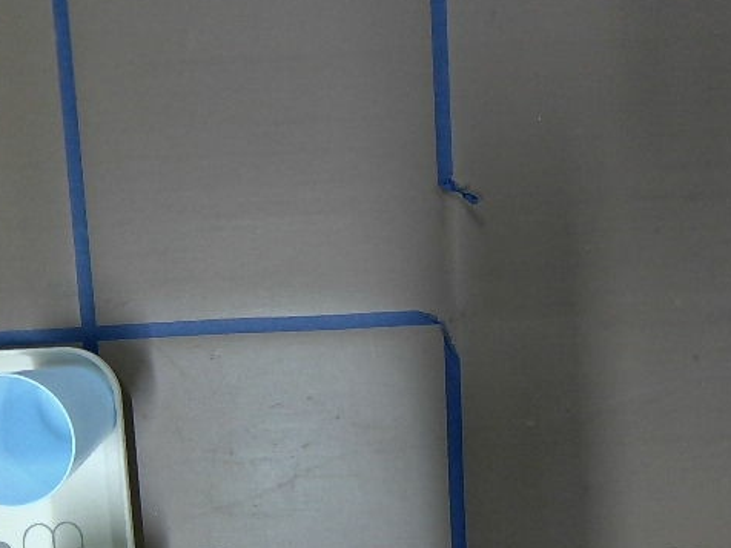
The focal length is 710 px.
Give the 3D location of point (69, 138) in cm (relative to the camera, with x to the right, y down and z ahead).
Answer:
(-19.1, -8.7, 47.4)

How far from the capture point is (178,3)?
46.5cm

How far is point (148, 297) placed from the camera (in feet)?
1.565

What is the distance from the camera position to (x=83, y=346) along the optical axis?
48.3cm

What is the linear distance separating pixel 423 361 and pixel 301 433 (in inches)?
3.74

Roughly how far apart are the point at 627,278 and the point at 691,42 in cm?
15.4

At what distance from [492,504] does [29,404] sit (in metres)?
0.313

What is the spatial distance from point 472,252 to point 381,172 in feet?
0.257

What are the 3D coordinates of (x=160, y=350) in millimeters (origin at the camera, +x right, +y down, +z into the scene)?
(-136, 51, 479)

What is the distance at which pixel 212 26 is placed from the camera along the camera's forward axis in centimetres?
46.4

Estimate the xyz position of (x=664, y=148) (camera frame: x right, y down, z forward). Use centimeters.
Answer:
(19.1, -8.1, 45.0)

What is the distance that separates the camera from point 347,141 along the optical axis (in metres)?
0.462

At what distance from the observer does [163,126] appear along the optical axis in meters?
0.470

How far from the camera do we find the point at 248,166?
467 mm

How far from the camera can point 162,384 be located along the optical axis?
48.0 centimetres

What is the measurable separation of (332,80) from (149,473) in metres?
0.289

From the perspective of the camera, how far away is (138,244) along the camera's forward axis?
47.5cm

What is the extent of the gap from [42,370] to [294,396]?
0.155m
